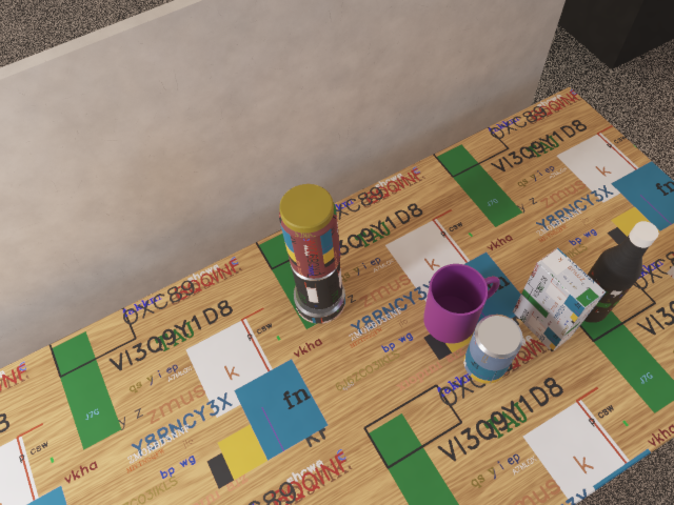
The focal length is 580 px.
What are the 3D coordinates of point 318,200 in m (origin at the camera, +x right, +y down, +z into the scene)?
(-0.024, -0.067, 0.746)

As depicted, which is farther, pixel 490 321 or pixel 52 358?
pixel 52 358

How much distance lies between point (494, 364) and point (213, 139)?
54.9 centimetres

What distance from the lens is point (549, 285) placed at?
821 millimetres

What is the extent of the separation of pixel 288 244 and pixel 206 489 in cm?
38.1

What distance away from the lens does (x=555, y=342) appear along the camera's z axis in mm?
893

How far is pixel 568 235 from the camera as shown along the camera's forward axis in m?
1.026

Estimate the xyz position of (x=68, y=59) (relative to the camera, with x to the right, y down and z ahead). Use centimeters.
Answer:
(-32.5, -23.4, 70.6)

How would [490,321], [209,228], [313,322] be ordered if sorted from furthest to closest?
[209,228] → [313,322] → [490,321]

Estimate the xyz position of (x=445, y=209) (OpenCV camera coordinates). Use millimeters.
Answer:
(199, -78, 1067)

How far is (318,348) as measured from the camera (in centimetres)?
94.5

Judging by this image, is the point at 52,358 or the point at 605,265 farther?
the point at 52,358

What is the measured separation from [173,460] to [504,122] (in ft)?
2.833

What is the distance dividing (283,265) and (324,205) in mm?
306

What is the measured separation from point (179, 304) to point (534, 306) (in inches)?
22.88

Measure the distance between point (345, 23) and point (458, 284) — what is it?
1.447 feet

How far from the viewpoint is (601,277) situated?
839 mm

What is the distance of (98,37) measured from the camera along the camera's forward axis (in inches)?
27.98

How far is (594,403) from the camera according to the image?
0.878 meters

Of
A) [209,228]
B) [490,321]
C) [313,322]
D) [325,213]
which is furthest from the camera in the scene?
[209,228]

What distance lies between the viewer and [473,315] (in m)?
0.851

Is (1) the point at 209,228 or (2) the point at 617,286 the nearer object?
(2) the point at 617,286

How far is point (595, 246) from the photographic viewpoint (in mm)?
1012
